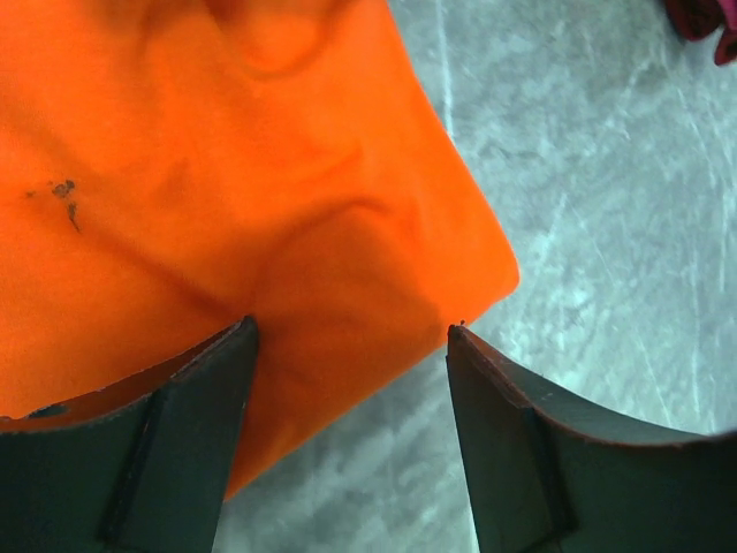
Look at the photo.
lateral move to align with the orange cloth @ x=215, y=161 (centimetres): left: 4.3
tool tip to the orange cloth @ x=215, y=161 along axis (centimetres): 3.8
